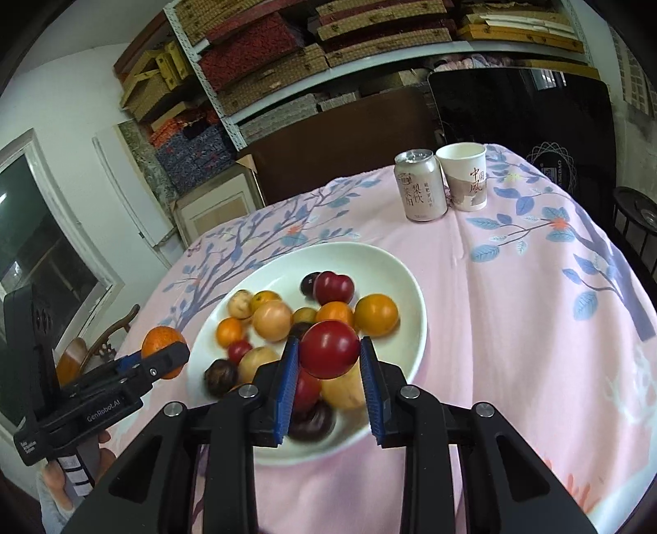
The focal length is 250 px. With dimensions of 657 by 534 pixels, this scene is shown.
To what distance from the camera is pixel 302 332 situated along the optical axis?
0.212 m

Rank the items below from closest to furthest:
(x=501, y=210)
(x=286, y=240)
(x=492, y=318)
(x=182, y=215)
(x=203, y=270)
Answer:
1. (x=492, y=318)
2. (x=501, y=210)
3. (x=286, y=240)
4. (x=203, y=270)
5. (x=182, y=215)

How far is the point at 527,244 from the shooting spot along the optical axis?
0.708ft

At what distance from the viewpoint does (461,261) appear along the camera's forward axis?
25.2 cm

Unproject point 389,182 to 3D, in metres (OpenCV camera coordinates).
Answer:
(0.113, -0.189, 0.453)

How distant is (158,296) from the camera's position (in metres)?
0.502

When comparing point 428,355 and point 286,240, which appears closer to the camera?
point 428,355

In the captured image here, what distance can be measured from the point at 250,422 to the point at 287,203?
0.556 m

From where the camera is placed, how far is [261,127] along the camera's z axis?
1.027 m

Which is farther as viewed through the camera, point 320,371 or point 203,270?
point 203,270

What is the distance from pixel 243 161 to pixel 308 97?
17.01 inches

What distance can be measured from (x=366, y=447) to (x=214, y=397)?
152 millimetres

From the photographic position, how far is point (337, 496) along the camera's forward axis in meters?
0.136

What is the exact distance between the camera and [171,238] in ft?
4.459

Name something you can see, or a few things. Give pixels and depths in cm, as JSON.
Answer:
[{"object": "paper cup", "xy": [462, 176], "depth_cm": 27.4}, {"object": "small red fruit", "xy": [329, 349], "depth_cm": 11.5}, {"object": "pale drink can", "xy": [420, 185], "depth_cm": 29.3}]

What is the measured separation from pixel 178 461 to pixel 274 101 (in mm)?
1222

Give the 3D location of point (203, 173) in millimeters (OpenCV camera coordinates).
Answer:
(-747, -631, 1261)

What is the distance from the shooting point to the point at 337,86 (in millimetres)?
919
